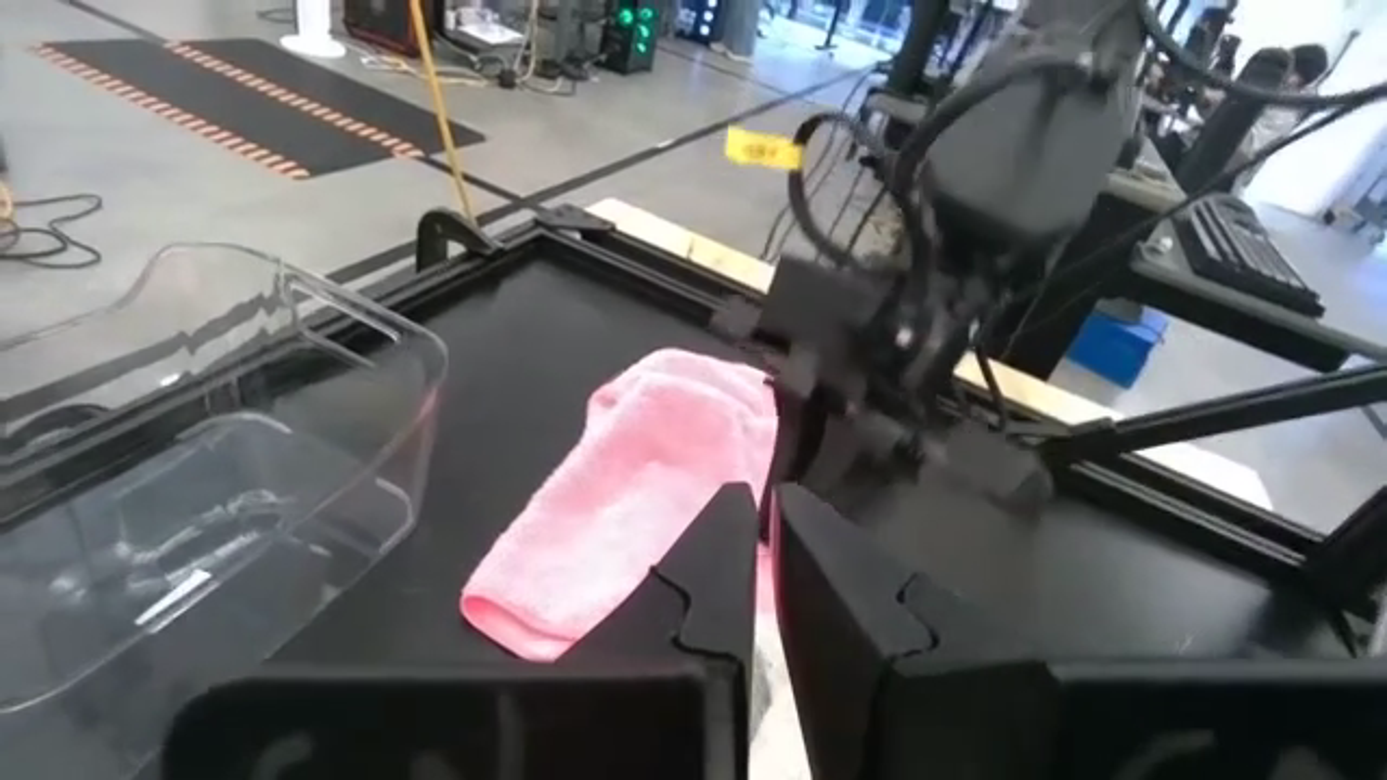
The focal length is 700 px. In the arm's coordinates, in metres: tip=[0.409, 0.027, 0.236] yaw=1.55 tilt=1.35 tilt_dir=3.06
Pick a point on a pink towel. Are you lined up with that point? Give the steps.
Pink towel: at (618, 499)
Going straight down, the gripper lands: below the picture
Gap right in the picture ≈ -0.003 m
Gap up in the picture ≈ 0.244 m
Picture right, in the arm's axes = (cos(yaw), sin(yaw)) = (cos(1.55), sin(1.55)) = (0.021, 1.000)
Picture up, in the arm's axes = (-sin(yaw), cos(yaw)) = (-1.000, 0.021)
Move = gap right * picture right + gap up * picture up = -0.003 * (0.021, 1.000) + 0.244 * (-1.000, 0.021) = (-0.244, 0.002) m
Target = tip + move = (0.409, 0.027) + (-0.244, 0.002) = (0.165, 0.029) m
Distance to move = sqrt((-0.244)^2 + 0.002^2) = 0.244 m
Lined up (within 0.02 m)? 0.244 >= 0.02, so no
